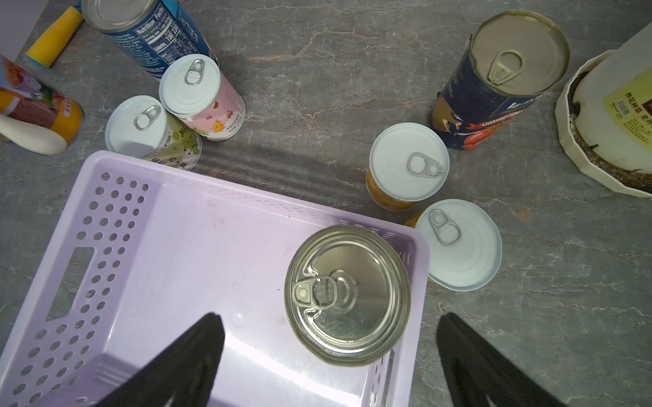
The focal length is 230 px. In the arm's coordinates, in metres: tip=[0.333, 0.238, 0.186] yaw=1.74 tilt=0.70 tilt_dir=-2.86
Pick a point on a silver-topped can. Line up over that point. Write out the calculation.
Silver-topped can: at (347, 283)
Spot straight below the gripper: (336, 300)
Gap right in the picture ≈ 0.007 m
Gap up in the picture ≈ 0.010 m
Picture right, in the arm's axes = (cos(yaw), sin(yaw)) = (cos(1.74), sin(1.74)) = (-0.168, 0.986)
Picture up, in the arm's axes = (-sin(yaw), cos(yaw)) = (-0.986, -0.168)
Move = gap right × picture right + gap up × picture up = 0.007 × (-0.168, 0.986) + 0.010 × (-0.986, -0.168) = (-0.011, 0.005) m
Goal = tip + move = (0.333, 0.238) + (-0.011, 0.005) = (0.322, 0.243) m
Distance to move = √((-0.011)² + 0.005²) = 0.012 m
Lined up to begin with (within 0.02 m)? 0.012 < 0.02, so yes
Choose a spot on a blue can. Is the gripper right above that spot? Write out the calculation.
Blue can: at (150, 27)
Spot straight below the gripper: (336, 300)
Gap right in the picture ≈ -0.187 m
Gap up in the picture ≈ 0.234 m
Picture right, in the arm's axes = (cos(yaw), sin(yaw)) = (cos(1.74), sin(1.74)) = (-0.168, 0.986)
Picture up, in the arm's axes = (-sin(yaw), cos(yaw)) = (-0.986, -0.168)
Move = gap right × picture right + gap up × picture up = -0.187 × (-0.168, 0.986) + 0.234 × (-0.986, -0.168) = (-0.199, -0.224) m
Goal = tip + move = (0.333, 0.238) + (-0.199, -0.224) = (0.134, 0.014) m
Distance to move = √((-0.199)² + (-0.224)²) = 0.300 m
Lined up (within 0.02 m)? 0.300 ≥ 0.02, so no
